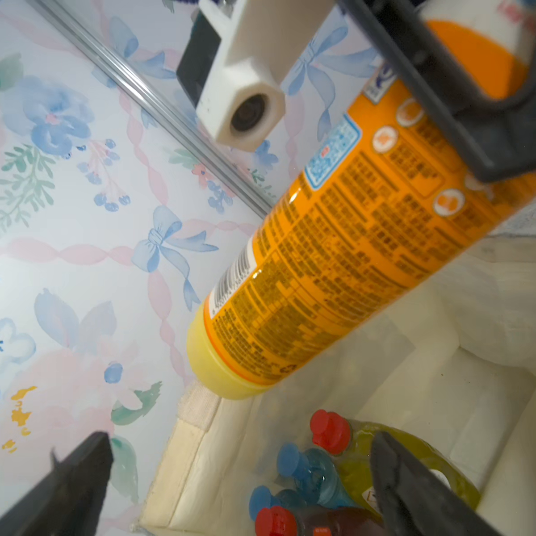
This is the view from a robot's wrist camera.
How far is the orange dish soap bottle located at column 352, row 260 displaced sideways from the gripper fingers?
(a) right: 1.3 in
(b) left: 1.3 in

a

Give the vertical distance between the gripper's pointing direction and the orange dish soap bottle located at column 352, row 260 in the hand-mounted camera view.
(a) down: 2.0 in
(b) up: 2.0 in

b

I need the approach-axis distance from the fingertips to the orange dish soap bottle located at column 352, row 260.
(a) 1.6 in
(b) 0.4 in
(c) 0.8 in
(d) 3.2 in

c

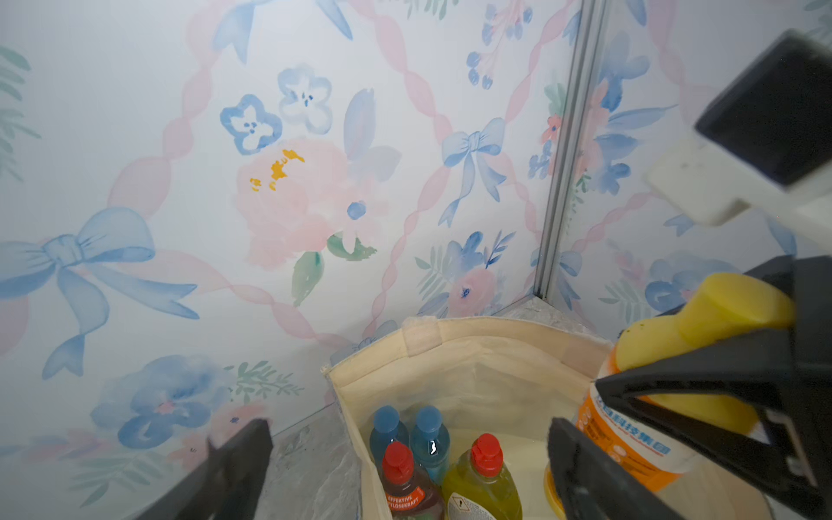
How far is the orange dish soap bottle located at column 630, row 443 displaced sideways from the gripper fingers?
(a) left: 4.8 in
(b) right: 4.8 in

b

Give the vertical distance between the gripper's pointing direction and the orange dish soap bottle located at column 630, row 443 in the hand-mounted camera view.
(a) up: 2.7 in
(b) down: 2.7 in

b

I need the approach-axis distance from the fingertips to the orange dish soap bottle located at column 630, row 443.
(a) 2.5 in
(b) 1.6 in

b

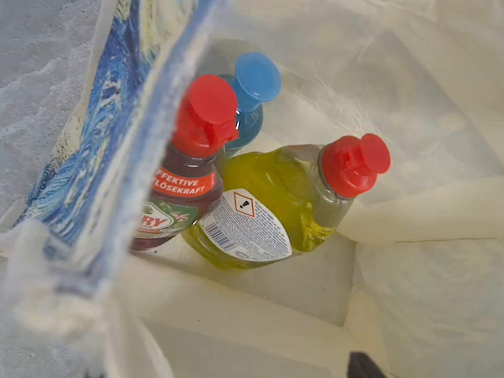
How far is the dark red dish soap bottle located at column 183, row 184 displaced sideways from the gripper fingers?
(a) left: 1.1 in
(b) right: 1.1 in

a

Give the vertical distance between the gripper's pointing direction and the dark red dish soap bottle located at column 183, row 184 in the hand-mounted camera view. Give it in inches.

Up: 0.3 in

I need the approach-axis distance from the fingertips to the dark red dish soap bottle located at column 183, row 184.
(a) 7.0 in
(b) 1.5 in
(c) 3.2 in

c

